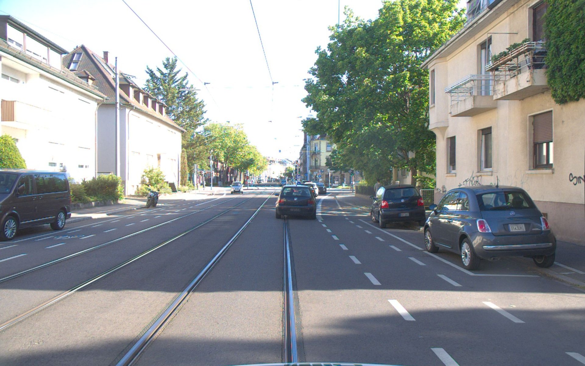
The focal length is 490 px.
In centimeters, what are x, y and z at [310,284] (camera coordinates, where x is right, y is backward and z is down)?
(19, -738, 149)

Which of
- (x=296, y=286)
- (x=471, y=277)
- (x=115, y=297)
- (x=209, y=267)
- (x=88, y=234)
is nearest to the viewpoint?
(x=115, y=297)

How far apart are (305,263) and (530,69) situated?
971cm

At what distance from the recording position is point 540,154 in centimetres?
1464

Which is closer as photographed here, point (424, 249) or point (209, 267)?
point (209, 267)

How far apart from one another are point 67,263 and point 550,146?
12644 millimetres

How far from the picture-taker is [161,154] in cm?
5267

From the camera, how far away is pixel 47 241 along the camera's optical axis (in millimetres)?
13779

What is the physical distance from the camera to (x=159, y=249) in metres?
11.4

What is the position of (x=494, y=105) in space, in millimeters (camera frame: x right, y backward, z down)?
(6698, -16683, -2413)

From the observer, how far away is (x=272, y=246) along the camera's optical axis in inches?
462

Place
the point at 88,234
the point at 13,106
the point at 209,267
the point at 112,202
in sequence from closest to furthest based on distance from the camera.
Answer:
1. the point at 209,267
2. the point at 88,234
3. the point at 13,106
4. the point at 112,202

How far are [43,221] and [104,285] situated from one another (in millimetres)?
9772

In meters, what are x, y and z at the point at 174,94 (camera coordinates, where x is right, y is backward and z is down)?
(-16.61, -66.46, -11.06)

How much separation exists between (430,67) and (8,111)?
19.8 metres

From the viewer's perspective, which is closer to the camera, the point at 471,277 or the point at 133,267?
the point at 471,277

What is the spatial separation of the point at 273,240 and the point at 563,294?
724 cm

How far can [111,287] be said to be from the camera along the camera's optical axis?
23.5 ft

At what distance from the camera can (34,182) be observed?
49.8 ft

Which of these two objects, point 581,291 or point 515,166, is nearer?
point 581,291

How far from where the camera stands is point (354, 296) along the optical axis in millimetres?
6660

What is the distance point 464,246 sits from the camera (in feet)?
31.2

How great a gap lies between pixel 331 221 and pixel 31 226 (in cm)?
1053
